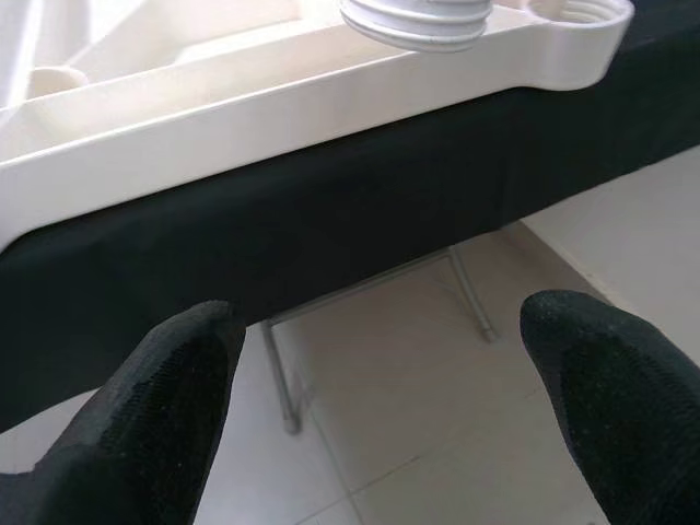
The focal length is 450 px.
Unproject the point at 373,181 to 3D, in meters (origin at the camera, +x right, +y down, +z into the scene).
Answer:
(0.008, -0.041, 0.233)

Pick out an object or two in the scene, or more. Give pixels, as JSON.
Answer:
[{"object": "corner socket", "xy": [580, 14]}]

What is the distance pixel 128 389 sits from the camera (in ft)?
0.213

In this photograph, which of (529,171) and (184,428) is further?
(529,171)

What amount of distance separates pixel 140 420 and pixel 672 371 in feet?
0.245

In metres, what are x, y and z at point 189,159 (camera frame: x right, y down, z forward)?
(-0.076, -0.045, 0.201)

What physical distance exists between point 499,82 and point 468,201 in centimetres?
7.0

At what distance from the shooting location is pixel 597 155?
0.954ft

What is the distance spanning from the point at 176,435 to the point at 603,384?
0.068 meters

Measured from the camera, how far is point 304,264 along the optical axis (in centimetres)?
25.2

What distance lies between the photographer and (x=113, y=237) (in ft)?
0.656

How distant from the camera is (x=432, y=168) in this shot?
0.243 metres

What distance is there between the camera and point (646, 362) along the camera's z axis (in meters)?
0.065

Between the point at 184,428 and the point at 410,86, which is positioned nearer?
the point at 184,428

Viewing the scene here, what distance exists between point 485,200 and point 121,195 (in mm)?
200

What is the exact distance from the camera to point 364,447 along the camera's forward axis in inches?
33.55

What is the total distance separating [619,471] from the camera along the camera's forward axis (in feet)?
0.225

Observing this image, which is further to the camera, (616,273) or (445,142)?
(616,273)
